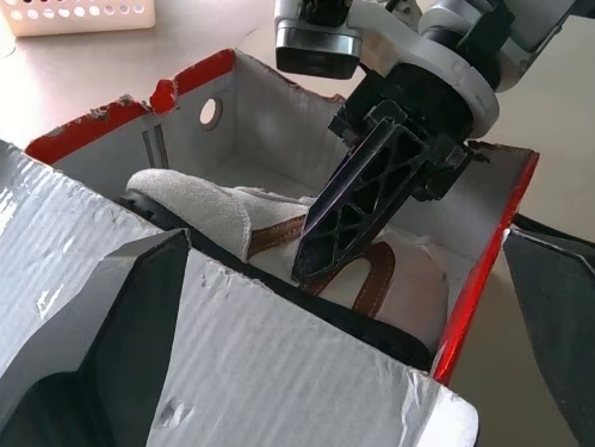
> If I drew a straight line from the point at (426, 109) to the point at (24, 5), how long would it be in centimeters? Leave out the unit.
38.3
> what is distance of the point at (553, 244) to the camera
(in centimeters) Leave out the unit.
8.6
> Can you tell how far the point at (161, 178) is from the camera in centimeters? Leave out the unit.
19.2
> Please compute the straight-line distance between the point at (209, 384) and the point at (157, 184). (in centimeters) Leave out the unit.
9.1
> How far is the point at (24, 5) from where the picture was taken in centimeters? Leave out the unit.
40.1
